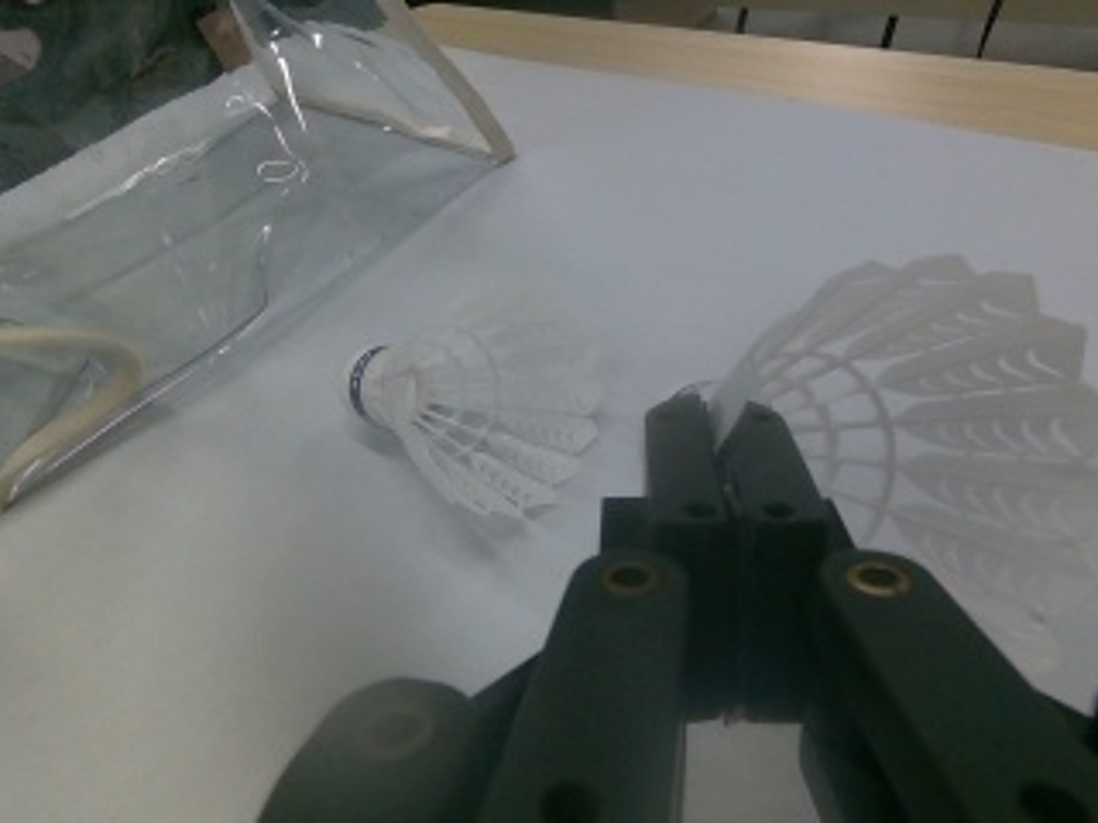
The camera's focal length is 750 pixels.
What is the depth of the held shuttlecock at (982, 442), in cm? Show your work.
Physical span ≈ 6.4 cm
Opposite edges: (821, 291), (1084, 538)
Span in pixels = sqrt((1084 - 821)^2 + (538 - 291)^2) = 361 px
Depth = focal length * physical span / span in pixels = 750 * 6.4 / 361 = 13.3 cm
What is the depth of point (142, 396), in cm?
26.8
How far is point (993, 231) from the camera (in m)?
0.250
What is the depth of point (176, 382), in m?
0.274
